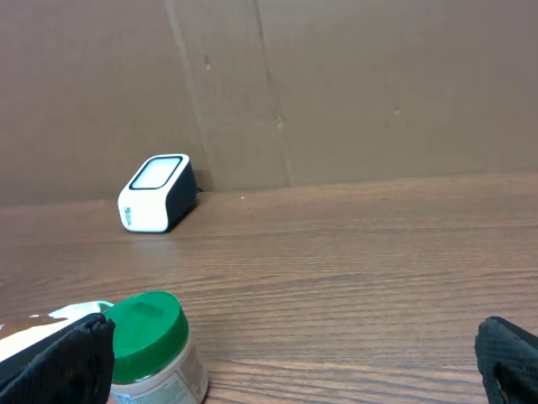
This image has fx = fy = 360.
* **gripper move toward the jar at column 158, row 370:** left 9.9 centimetres, then down 13.5 centimetres, then forward 10.2 centimetres
